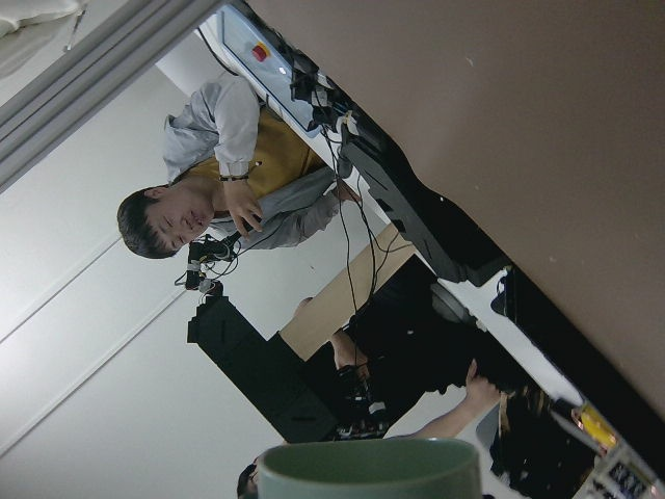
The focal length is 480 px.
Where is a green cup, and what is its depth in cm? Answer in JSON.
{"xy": [393, 468], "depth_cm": 18.6}
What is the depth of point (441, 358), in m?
1.63
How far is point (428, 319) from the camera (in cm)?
167.1
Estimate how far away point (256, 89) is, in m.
1.28
